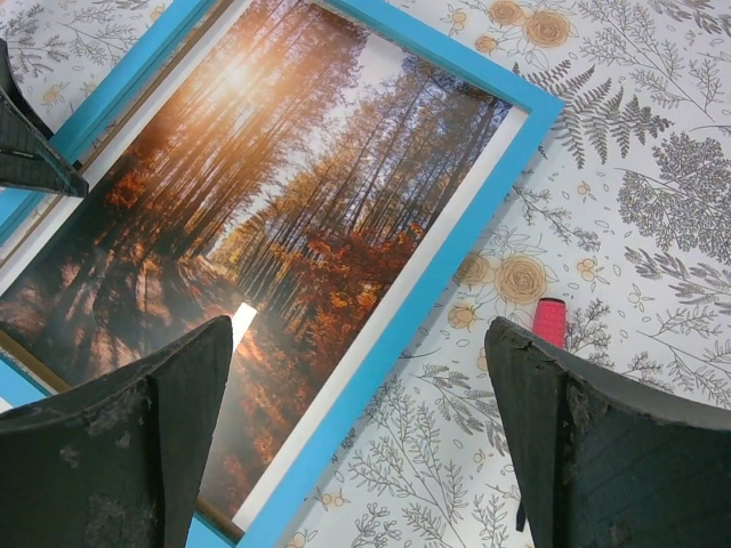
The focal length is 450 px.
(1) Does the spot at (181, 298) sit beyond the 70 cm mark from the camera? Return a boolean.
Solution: false
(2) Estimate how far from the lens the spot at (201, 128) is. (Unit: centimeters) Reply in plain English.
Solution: Roughly 40.2 cm.
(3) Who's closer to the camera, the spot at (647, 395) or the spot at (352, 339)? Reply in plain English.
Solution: Pretty sure it's the spot at (647, 395).
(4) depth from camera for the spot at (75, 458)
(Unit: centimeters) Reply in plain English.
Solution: 6.9 cm from the camera.
